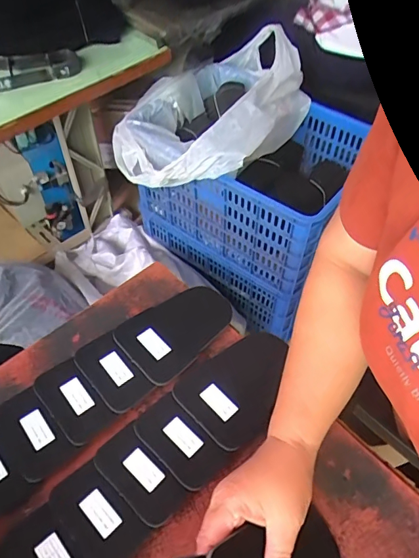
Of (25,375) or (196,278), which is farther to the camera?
(196,278)

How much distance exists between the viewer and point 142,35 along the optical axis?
3.505ft

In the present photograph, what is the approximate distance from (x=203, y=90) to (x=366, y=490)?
3.743 feet

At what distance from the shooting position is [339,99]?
1.220 meters

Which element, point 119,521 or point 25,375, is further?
point 25,375

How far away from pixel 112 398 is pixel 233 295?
35.99 inches

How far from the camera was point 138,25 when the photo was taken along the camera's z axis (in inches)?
43.45

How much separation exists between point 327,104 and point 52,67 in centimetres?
70.9

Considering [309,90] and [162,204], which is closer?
[309,90]

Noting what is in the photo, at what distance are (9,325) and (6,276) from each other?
0.506ft

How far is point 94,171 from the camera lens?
142.7 centimetres

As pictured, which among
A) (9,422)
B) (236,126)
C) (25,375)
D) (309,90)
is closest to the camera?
(9,422)

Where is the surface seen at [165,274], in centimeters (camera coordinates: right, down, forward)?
(-5.9, -0.7, 59.2)

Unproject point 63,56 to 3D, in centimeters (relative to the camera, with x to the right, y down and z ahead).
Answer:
(-32.1, -49.0, 97.7)

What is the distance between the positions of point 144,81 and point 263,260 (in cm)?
53.5

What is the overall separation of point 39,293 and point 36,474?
786 millimetres

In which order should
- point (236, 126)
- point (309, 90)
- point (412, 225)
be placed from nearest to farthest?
point (412, 225), point (236, 126), point (309, 90)

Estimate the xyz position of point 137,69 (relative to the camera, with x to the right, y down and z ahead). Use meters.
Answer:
(-0.169, -0.491, 1.043)

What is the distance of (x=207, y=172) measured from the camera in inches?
40.04

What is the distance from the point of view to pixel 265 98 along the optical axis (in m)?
1.083

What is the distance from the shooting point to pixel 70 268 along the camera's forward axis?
142.6cm

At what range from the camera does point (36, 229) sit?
163.6cm

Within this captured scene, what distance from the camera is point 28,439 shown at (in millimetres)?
451
